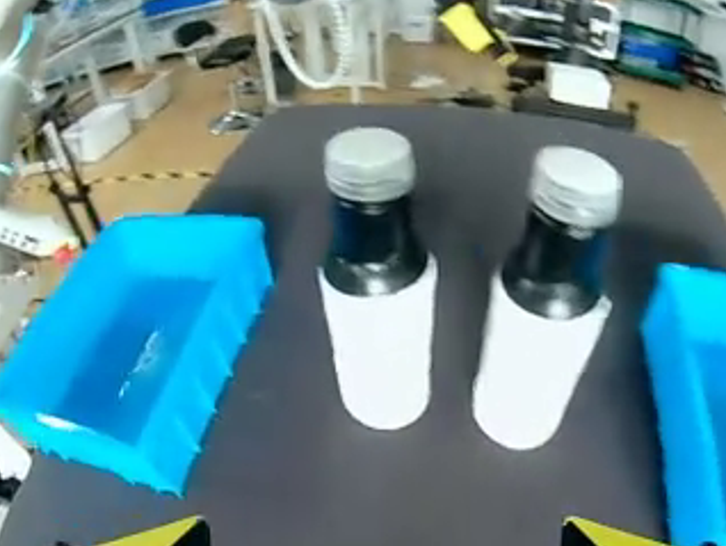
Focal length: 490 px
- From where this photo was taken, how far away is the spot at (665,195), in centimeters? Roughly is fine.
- Relative to the camera, the spot at (665,195) sits at a depth of 54 centimeters.
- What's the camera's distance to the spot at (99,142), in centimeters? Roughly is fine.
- The spot at (99,142) appears at a camera distance of 250 centimeters.
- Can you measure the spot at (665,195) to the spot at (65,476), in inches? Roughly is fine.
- The distance of the spot at (665,195) from the spot at (65,476) is about 29 inches.
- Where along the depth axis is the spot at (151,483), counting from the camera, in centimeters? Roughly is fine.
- In this image, the depth of the spot at (151,483) is roughly 29 centimeters.
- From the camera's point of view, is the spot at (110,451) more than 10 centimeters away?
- yep
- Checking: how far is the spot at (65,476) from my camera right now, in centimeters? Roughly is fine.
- The depth of the spot at (65,476) is 31 centimeters.
